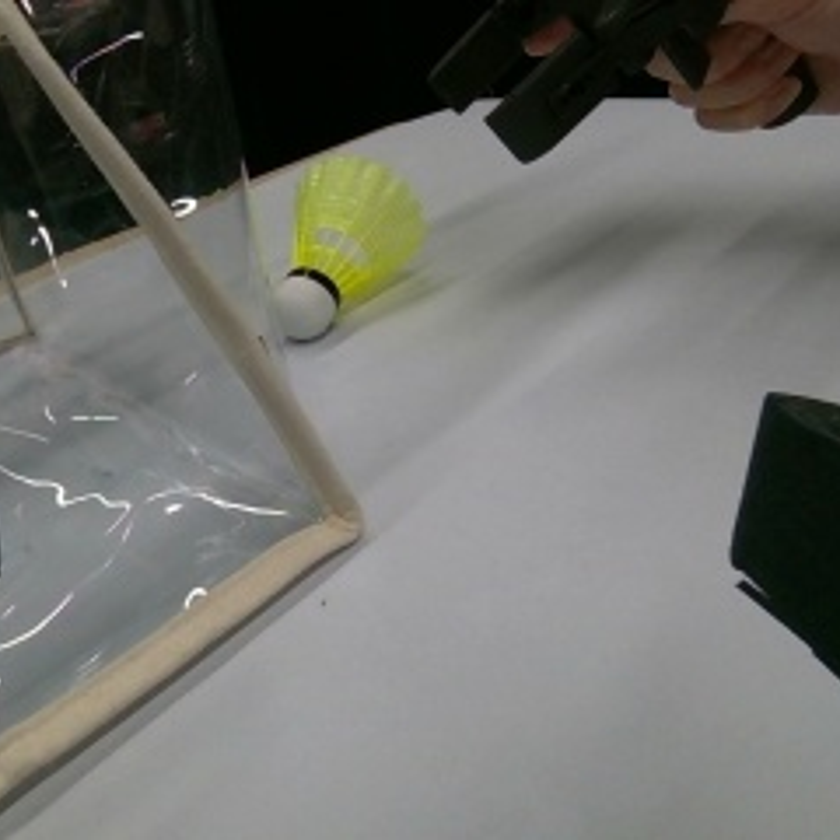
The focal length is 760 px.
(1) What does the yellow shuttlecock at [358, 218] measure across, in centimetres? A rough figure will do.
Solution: about 5 cm
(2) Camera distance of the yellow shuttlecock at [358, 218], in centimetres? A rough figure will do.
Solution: about 33 cm
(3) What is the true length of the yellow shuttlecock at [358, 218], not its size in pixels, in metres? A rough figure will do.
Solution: about 0.07 m
